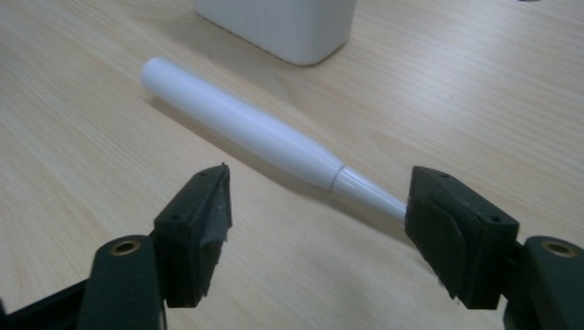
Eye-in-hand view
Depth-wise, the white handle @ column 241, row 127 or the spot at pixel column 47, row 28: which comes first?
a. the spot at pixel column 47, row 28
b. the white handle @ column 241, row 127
b
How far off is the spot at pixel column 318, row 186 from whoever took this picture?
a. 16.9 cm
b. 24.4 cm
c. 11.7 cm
a
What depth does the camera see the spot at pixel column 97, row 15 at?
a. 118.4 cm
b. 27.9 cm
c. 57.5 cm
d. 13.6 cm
b
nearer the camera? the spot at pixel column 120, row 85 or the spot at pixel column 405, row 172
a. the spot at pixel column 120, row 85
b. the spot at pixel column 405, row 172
b
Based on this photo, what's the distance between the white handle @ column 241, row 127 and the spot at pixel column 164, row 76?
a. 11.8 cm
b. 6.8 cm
b
